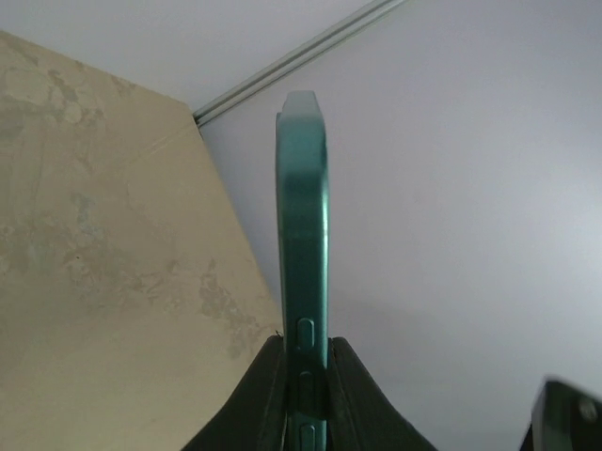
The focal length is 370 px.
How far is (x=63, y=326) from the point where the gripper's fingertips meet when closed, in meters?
0.358

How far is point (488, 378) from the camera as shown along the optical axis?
75.3cm

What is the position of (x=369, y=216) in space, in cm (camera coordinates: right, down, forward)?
(14.4, -2.2, 79.1)

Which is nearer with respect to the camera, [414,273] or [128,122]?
[128,122]

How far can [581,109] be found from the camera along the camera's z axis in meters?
0.671

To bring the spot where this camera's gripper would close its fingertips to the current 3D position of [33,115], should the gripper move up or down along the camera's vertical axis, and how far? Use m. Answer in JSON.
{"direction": "up", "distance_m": 0.166}

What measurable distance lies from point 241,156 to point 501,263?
0.603m

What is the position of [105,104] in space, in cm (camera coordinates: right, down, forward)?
(-30.0, -18.6, 55.6)

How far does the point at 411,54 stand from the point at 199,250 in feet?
1.862

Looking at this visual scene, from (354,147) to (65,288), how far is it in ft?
1.944

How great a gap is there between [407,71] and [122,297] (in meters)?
0.663

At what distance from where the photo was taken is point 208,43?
0.636 m

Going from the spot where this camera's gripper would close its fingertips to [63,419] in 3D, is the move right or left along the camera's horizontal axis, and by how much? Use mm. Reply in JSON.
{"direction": "left", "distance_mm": 213}

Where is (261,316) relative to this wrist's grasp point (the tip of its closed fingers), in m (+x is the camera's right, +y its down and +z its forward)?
(-0.080, 0.141, 0.622)

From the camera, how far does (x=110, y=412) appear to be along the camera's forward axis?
0.364 meters

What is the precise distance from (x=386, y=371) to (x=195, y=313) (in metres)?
0.477

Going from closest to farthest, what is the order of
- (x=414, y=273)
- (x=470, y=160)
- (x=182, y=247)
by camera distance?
(x=182, y=247) < (x=470, y=160) < (x=414, y=273)

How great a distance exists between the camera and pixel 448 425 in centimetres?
78.3

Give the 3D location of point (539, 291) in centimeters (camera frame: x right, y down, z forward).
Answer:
(46.4, 12.7, 71.2)

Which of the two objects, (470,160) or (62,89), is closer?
(62,89)

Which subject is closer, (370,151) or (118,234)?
(118,234)

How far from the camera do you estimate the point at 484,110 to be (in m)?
0.713

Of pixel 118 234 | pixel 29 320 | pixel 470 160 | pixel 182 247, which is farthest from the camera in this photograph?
pixel 470 160

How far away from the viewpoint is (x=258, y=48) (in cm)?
71.8

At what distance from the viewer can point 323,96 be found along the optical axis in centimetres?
79.5

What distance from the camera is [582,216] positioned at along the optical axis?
68.2 cm

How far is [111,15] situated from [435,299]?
2.446 ft
